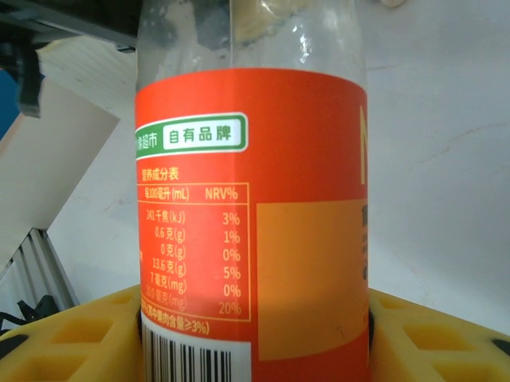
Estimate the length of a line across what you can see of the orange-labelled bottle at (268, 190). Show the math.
True span: about 4.9 cm
Edge pixels: (137, 192), (365, 189)
Span in pixels = sqrt((365 - 137)^2 + (192 - 189)^2) = 228 px
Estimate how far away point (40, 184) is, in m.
0.60
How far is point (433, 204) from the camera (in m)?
0.23
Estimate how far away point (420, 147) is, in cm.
25.2
